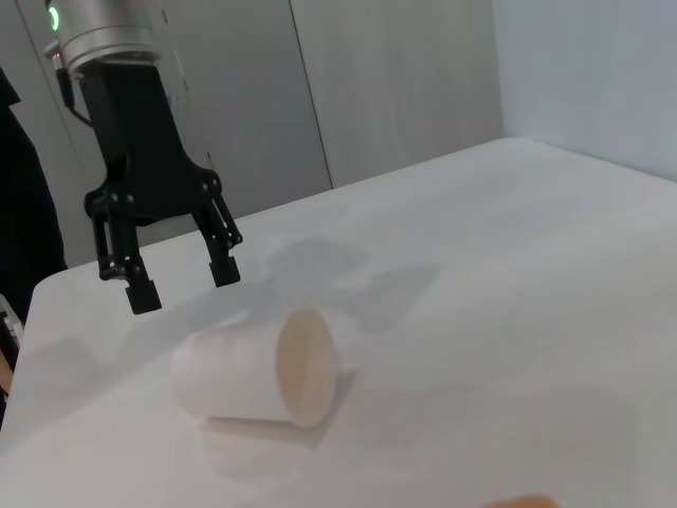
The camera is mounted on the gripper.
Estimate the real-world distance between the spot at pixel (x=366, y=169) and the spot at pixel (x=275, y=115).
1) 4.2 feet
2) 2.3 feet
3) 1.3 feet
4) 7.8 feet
3
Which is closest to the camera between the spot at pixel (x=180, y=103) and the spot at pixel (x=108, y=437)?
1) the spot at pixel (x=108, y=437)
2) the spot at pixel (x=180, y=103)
1
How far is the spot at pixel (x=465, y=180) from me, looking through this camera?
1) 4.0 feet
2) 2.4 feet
2
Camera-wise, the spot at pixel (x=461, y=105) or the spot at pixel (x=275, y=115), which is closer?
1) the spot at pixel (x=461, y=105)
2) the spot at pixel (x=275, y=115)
1
